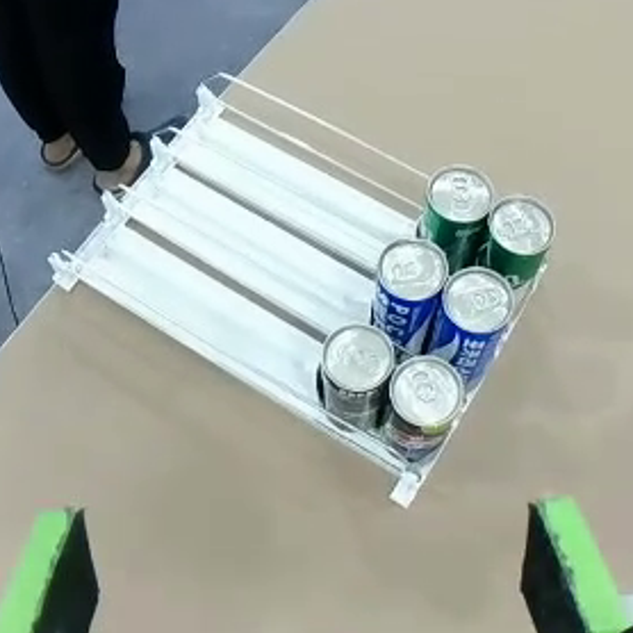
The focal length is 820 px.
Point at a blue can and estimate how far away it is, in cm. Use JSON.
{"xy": [410, 267], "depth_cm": 58.9}
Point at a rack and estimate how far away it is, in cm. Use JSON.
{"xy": [244, 244], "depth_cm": 75.2}
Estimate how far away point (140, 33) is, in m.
2.118
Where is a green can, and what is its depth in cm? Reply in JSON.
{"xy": [461, 194], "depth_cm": 61.6}
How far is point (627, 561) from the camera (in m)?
0.619
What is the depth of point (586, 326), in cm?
71.6
